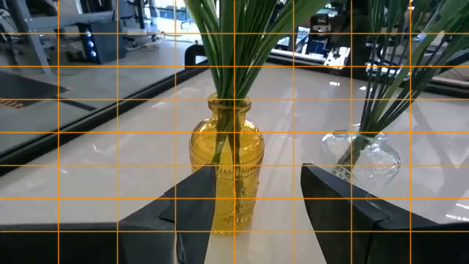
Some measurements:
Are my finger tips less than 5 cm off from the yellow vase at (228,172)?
No
